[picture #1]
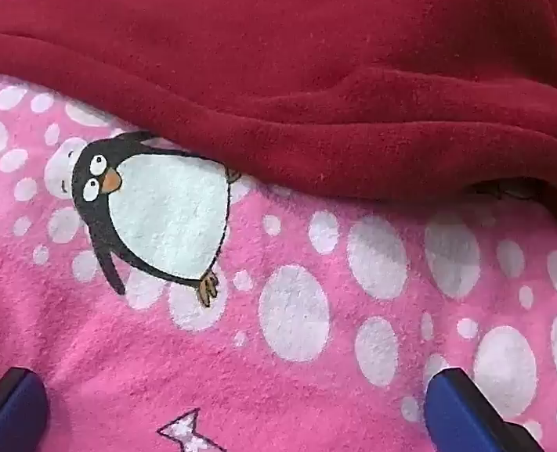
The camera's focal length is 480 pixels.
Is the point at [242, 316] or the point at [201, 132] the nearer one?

the point at [242, 316]

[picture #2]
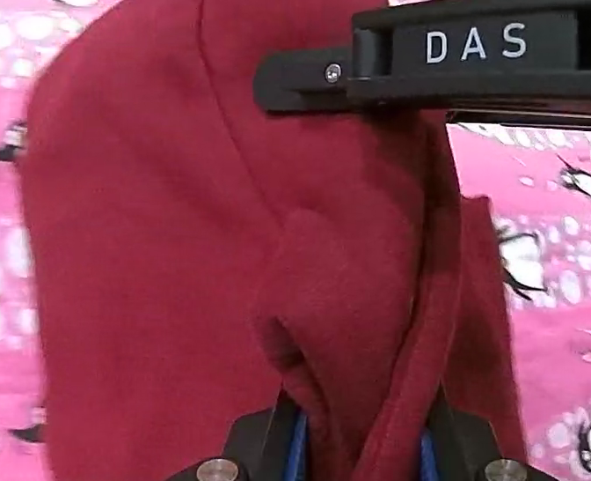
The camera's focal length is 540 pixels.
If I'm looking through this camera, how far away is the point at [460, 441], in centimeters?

~8.7 cm

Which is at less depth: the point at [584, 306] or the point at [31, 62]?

the point at [31, 62]

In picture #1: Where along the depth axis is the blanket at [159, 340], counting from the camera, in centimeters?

~10.6 cm

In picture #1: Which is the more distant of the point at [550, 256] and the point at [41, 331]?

the point at [550, 256]

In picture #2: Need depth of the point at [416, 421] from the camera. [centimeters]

~9.7 cm

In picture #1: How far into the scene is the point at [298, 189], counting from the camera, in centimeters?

~13.3 cm

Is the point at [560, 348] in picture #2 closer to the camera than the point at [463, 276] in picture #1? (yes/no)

no

